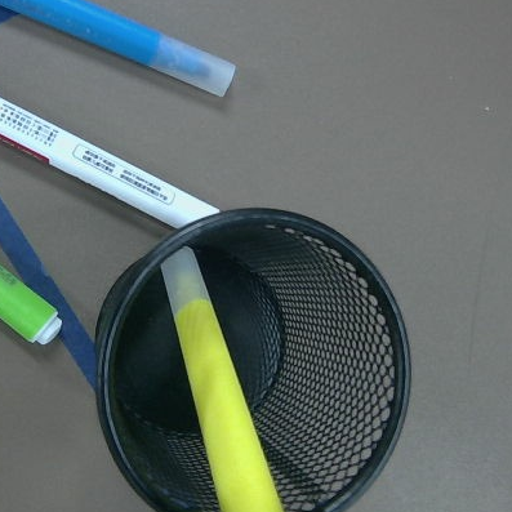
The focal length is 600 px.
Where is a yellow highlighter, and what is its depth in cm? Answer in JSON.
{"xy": [244, 485], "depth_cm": 15.1}
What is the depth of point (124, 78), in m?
0.261
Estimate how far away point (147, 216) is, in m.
0.257
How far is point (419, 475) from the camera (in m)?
0.273
